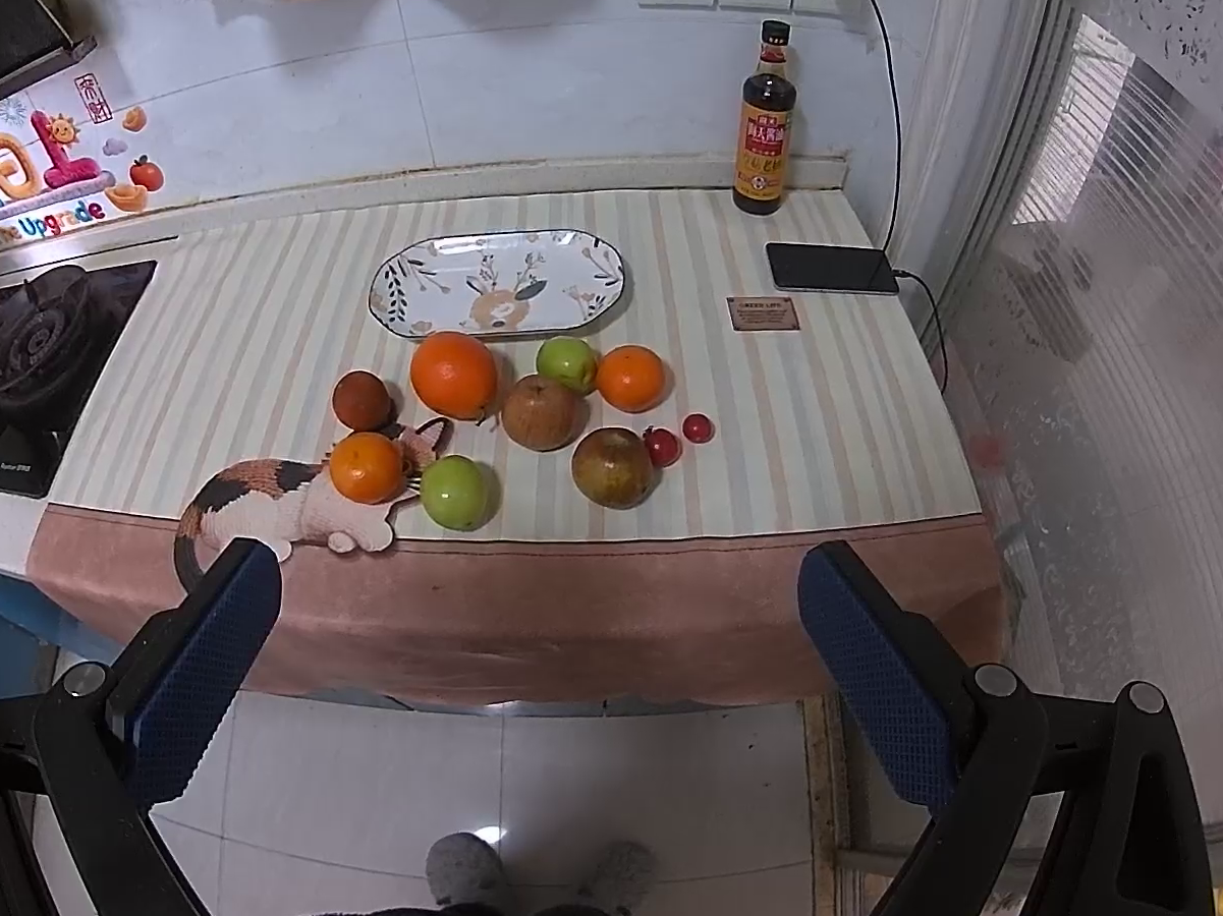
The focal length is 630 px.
[request] Which image half, left or right, should the arm drop a lid in so it is on the other side from the charging phone?
[reply] Left.
[request] If you read the photo like a line of English text, does the charging phone come before or after the middle?
[reply] After.
